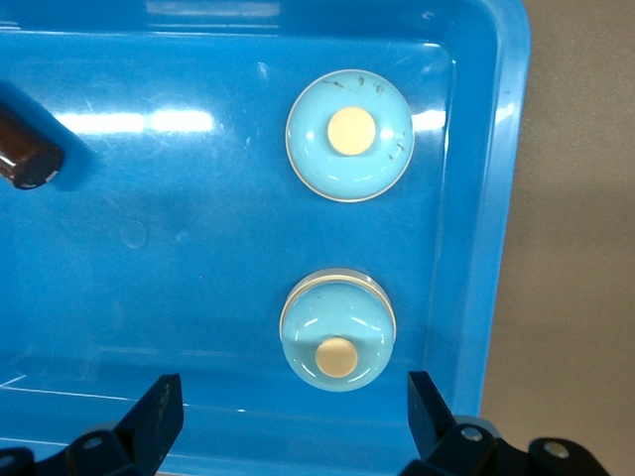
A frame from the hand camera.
How far does pixel x=536, y=25 lie from the point of view of this shot in centimeters? Roughly is fine. Return JSON.
Answer:
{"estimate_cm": 19}
what is distance between pixel x=536, y=25 and the dark capacitor at pixel x=25, y=151
Measure in centimeters. Roughly is fine. Return JSON.
Answer:
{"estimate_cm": 26}
Depth to the dark capacitor at pixel x=25, y=151, please. Measure in centimeters. Roughly is fine. Return JSON.
Answer:
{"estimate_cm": 19}
